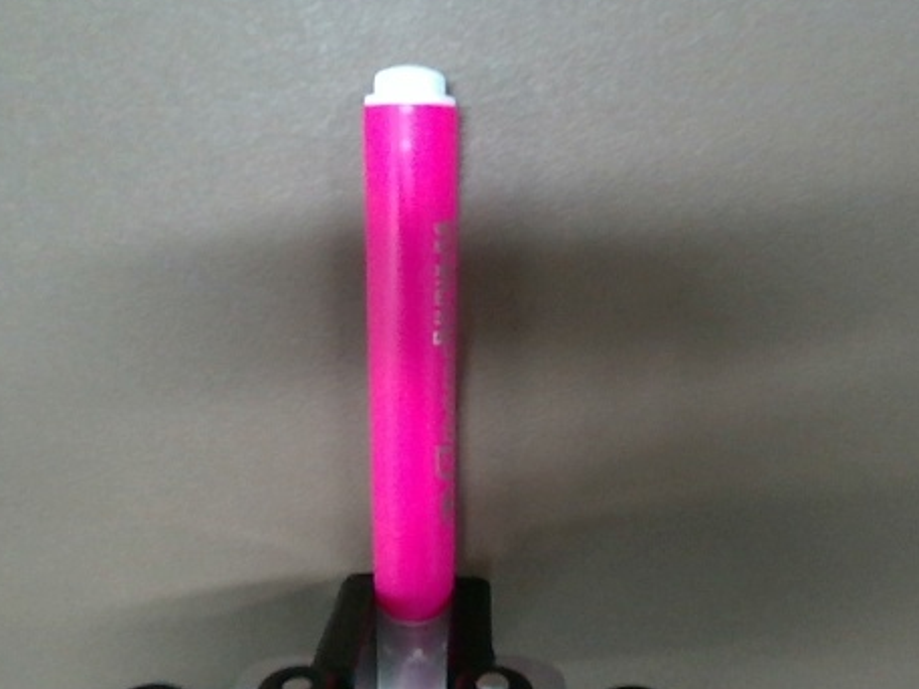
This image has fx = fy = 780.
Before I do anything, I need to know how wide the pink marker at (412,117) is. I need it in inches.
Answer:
About 0.6 inches across.
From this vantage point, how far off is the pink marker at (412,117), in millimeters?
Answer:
Looks like 116 millimeters.
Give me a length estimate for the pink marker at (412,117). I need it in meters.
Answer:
About 0.095 meters, I think.
